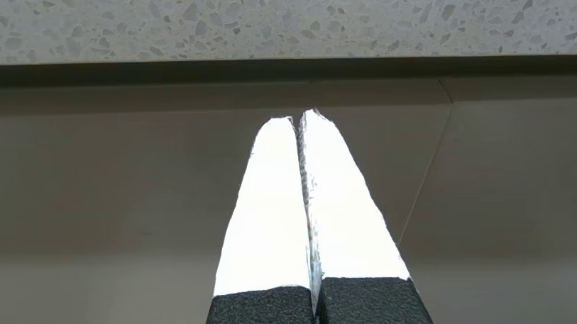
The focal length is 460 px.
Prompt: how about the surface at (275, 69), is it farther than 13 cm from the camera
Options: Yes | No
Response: Yes

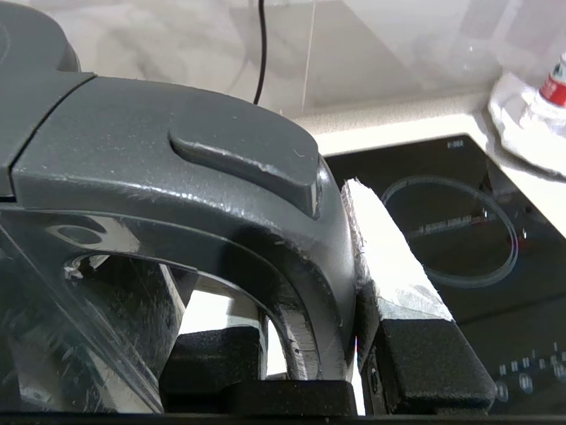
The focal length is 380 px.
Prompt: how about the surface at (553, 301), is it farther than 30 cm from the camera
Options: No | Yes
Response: Yes

